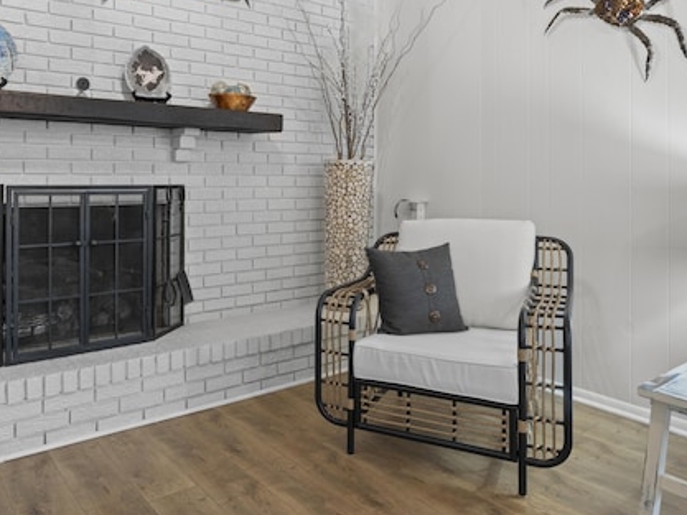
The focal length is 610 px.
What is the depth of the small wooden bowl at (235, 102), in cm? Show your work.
Opposite edges: (210, 97), (255, 101)
Real size ≈ 25.2 cm
Size in the image = sqrt((255 - 210)^2 + (101 - 97)^2) = 45 px
Depth = focal length * real size / size in the image = 610 * 25.2 / 45 = 341.6 cm
